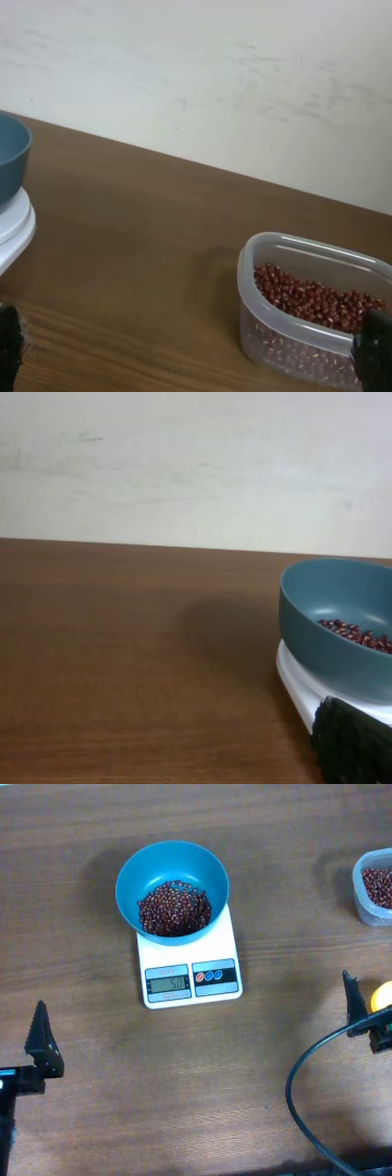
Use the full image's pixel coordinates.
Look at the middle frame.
### How far away along the pointing direction is the bowl at column 383, row 627 from the gripper fingertips? Round it.
~24 cm

### How far must I translate sideways so my jaws align with the bowl at column 383, row 627? Round it.
Right 24 cm

